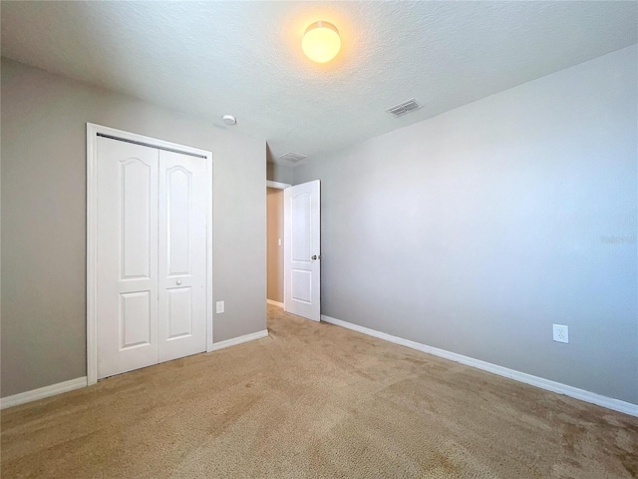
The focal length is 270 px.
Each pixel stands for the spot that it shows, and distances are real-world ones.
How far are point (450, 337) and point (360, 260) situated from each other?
4.39 feet

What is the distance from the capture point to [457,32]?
1.67 m

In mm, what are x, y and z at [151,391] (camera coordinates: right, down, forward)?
(-1274, 1153, 2020)

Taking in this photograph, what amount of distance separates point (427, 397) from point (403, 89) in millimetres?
2451

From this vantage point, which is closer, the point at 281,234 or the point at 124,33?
the point at 124,33

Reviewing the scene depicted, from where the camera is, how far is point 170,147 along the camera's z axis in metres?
2.60

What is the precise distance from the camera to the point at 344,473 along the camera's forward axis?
1.29 meters

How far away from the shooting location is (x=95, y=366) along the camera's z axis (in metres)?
2.15

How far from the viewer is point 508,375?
223 centimetres

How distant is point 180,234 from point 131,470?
6.10 feet

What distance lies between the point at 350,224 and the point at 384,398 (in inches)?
85.8

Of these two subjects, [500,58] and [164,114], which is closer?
[500,58]

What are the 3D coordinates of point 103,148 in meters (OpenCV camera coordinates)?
(-1.82, -0.77, 2.24)

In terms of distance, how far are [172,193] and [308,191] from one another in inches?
76.3

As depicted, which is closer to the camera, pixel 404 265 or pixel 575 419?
pixel 575 419

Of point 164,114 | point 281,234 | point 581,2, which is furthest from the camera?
point 281,234

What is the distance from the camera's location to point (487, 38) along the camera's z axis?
1723 millimetres

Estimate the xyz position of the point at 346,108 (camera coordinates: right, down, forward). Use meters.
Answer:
(0.27, -1.27, 2.59)

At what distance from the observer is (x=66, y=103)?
2082 mm

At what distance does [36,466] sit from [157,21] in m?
2.48

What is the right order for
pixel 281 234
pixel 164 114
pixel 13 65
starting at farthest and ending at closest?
pixel 281 234, pixel 164 114, pixel 13 65

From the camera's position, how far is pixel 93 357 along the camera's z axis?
2.14 m

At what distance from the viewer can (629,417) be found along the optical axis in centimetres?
171
